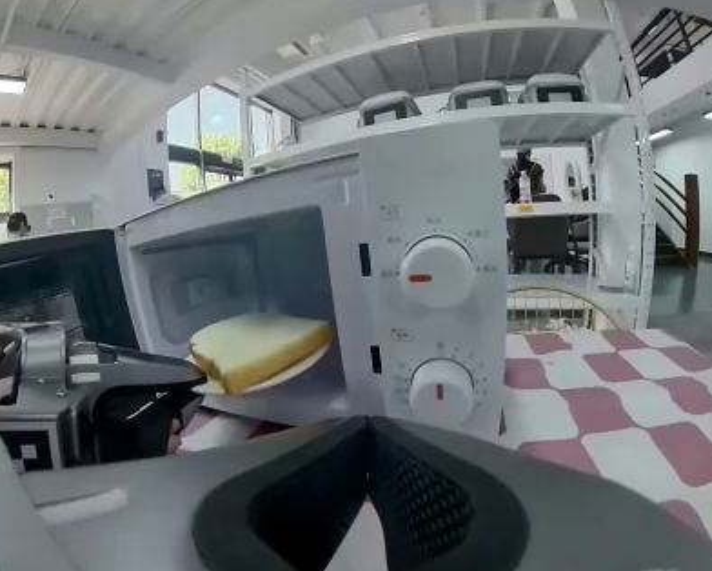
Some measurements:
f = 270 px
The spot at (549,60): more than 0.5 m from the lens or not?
yes
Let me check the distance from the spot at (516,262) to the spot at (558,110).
1.15 m
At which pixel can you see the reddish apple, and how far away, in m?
reddish apple not found
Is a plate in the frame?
yes
